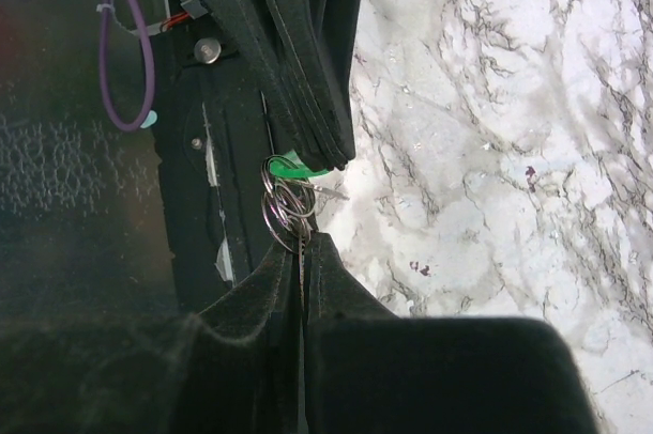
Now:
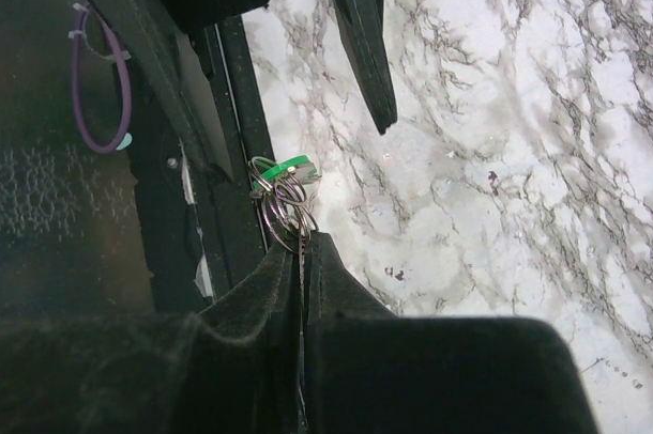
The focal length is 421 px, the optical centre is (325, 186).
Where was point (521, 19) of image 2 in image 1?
[573, 2]
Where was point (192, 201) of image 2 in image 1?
[215, 183]
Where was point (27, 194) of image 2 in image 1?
[54, 168]
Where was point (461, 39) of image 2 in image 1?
[505, 22]
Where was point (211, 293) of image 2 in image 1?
[231, 277]
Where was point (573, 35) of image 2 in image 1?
[630, 21]
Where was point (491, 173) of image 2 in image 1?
[529, 168]
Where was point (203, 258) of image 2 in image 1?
[225, 241]
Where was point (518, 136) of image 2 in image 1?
[561, 129]
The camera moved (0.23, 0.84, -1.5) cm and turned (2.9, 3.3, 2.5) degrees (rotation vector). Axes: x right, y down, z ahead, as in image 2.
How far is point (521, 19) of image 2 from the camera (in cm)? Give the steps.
In image 1: (573, 2)
Lens distortion: small
Without the rotation = (573, 2) rotated by (-2.9, -3.3, -2.5) degrees = (529, 22)
Parallax in x = 529 - 521 = 8 px, too small to triangulate
Estimated depth: about 44.3 cm
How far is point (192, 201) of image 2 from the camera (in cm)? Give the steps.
In image 1: (215, 183)
Lens distortion: small
Without the rotation = (215, 183) rotated by (-2.9, -3.3, -2.5) degrees = (189, 210)
Parallax in y = 210 - 201 = 9 px, too small to triangulate
Estimated depth: about 44.2 cm
